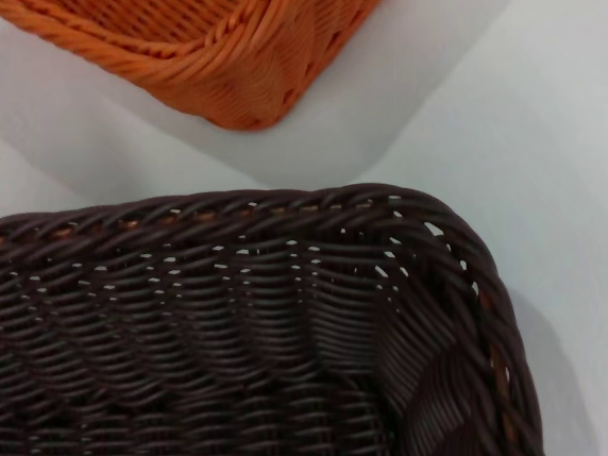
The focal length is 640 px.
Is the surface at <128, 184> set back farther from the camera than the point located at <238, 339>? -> Yes.
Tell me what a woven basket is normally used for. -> Holding and storing things
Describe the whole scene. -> Two woven baskets sit on a plain white surface, both only partly in view. A dark brown one with a braided rim fills the lower part of the photo and looks empty, while the corner of an orange one shows at the top left. Soft shadows fall on the surface around them.
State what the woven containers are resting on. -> They are resting on a plain white surface.
